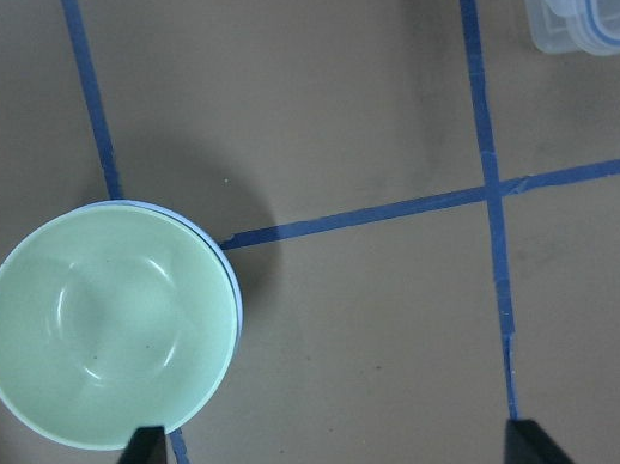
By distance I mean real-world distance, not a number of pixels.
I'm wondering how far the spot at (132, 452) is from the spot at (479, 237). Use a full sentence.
distance from the spot at (479, 237) to the spot at (132, 452) is roughly 30.4 cm
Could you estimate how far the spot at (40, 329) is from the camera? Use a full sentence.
The spot at (40, 329) lies at roughly 34.1 cm from the camera.
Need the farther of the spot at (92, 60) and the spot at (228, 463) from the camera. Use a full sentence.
Of the spot at (92, 60) and the spot at (228, 463), the one farther from the camera is the spot at (228, 463).
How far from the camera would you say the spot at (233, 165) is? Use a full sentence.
In camera coordinates, the spot at (233, 165) has a depth of 37.0 cm.
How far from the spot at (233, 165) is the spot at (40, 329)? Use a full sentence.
The segment joining the spot at (40, 329) and the spot at (233, 165) has a length of 16.0 cm.
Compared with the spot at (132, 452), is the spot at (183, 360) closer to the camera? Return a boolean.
False
